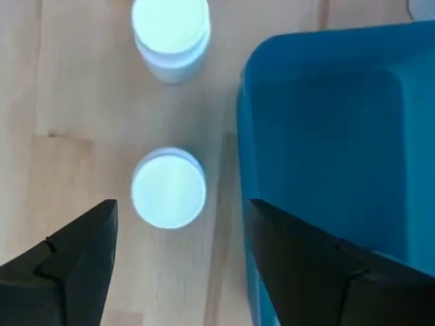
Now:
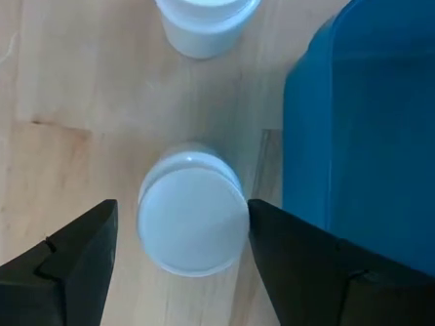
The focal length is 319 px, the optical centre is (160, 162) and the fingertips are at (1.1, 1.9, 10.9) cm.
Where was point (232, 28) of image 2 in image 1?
[191, 64]
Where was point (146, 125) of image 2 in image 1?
[134, 134]
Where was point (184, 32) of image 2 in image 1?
[159, 68]
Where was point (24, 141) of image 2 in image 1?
[42, 150]
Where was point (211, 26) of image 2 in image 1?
[176, 64]
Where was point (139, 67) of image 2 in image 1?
[128, 92]
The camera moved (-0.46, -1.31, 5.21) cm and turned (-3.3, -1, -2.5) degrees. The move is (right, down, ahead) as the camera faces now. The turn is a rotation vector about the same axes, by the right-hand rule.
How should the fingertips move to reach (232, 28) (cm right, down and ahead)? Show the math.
In image 1: (191, 64)
Lens distortion: small
Without the rotation = (191, 64) rotated by (3.3, 1, 2.5) degrees = (202, 45)
Disparity in x = 202 - 232 = -30 px
Pixels from centre = 202 - 160 = 42 px
Depth = (focal length * move right - pixels from centre * move ahead) / disparity = (319 * (-0.46) - 42 * 5.21) / (-30) = (-146.74 - 218.82) / (-30) = -365.56 / (-30) = 12.2 cm
Right of the camera = (x - centre x) * depth / focal length = (232 - 160) * 12.2 / 319 = 2.8 cm
Down from the camera = (y - centre y) * depth / focal length = (28 - 162) * 12.2 / 319 = -5.1 cm
From the fingertips = (right, down, depth) - fingertips = (2.8, -5.1, 12.2) - (1.1, 1.9, 10.9) = (1.7, -7.0, 1.3) cm
Is that point where the fingertips would close? no
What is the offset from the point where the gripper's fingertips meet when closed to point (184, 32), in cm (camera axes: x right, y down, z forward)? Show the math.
In image 1: (159, 68)
Lens distortion: small
Without the rotation = (159, 68) rotated by (3.3, 1, 2.5) degrees = (169, 48)
Disparity in y = 48 - 32 = 16 px
Pixels from centre = 48 - 162 = -114 px
Depth = (focal length * move down - pixels from centre * move ahead) / disparity = (319 * (-1.31) - (-114) * 5.21) / 16 = (-417.89 - (-593.94)) / 16 = 176.05 / 16 = 11.0 cm
Right of the camera = (x - centre x) * depth / focal length = (184 - 160) * 11.0 / 319 = 0.8 cm
Down from the camera = (y - centre y) * depth / focal length = (32 - 162) * 11.0 / 319 = -4.5 cm
From the fingertips = (right, down, depth) - fingertips = (0.8, -4.5, 11.0) - (1.1, 1.9, 10.9) = (-0.3, -6.4, 0.1) cm
Is that point where the fingertips would close? no
